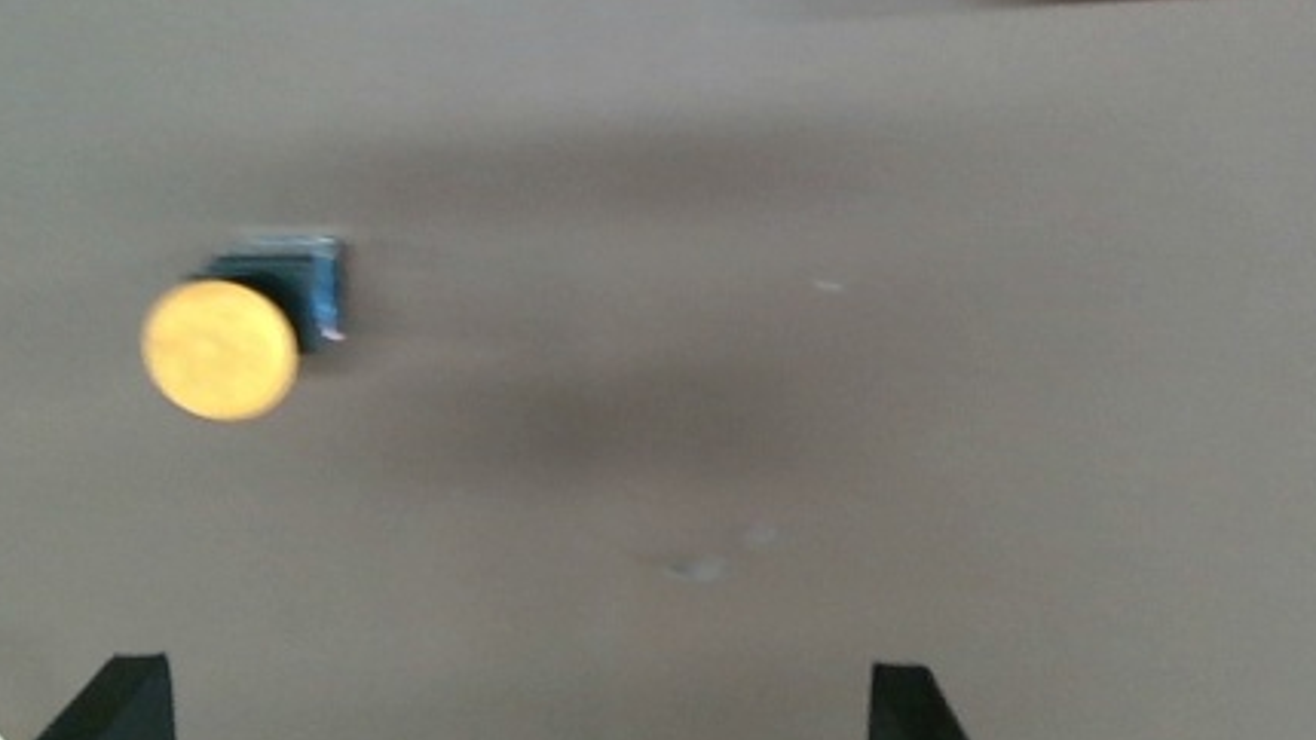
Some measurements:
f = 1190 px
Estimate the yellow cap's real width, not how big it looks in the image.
4.1 centimeters
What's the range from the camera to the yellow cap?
31.5 centimeters
